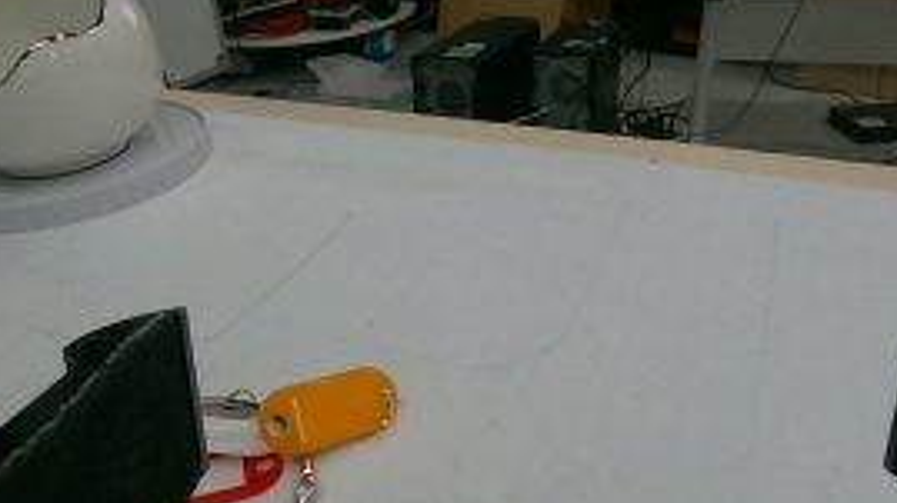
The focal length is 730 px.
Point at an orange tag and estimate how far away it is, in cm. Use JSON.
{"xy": [321, 414], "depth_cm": 22.8}
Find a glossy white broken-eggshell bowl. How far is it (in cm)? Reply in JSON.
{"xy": [21, 71], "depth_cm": 34.7}
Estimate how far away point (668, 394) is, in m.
0.250
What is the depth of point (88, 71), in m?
0.366
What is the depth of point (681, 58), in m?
2.615
